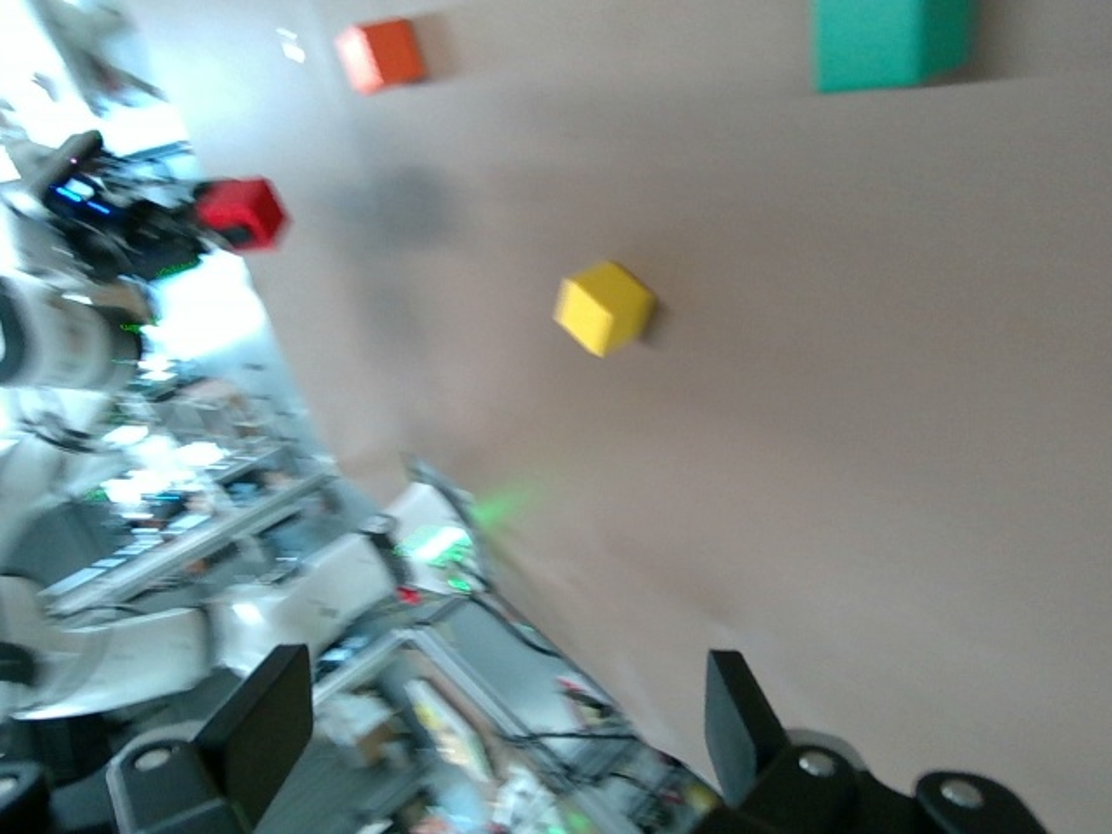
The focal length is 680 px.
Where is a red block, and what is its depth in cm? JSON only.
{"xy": [379, 56], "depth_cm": 61.1}
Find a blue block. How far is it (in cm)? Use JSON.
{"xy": [874, 44], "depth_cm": 29.5}
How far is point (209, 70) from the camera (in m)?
1.082
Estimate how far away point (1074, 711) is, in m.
0.429
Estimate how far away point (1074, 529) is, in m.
0.376
